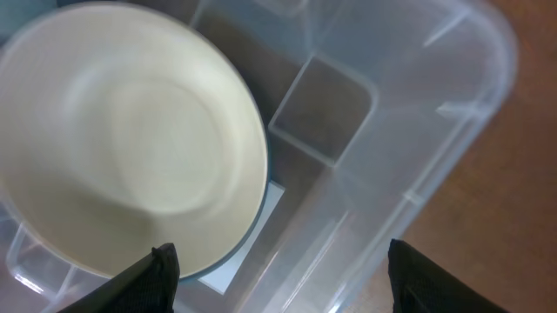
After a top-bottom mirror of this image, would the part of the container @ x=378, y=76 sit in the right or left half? right
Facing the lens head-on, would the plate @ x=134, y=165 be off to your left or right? right
